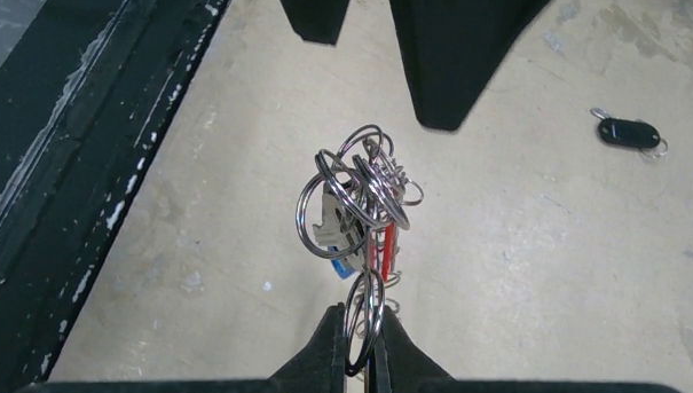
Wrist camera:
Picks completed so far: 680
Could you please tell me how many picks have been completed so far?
So far, 680 picks have been completed.
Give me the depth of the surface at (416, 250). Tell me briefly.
31.9 cm.
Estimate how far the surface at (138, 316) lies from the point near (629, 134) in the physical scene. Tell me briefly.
Roughly 36.0 cm in a straight line.
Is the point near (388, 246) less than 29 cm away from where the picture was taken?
yep
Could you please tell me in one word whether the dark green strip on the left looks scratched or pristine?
Scratched
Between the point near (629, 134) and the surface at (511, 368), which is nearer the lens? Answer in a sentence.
Pretty sure it's the surface at (511, 368).
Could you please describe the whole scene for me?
A gripper at the bottom of the view is holding a tangled bunch of metal rings, with some red, blue and silvery pieces among them. Behind it is a pale, stained surface with a small black item on the right that has metal loops at its ends. A worn dark strip runs along the left side, and dark pointed shapes reach down from the top.
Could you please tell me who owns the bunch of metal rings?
I'm sorry, but I can't tell who owns the rings from a photo.
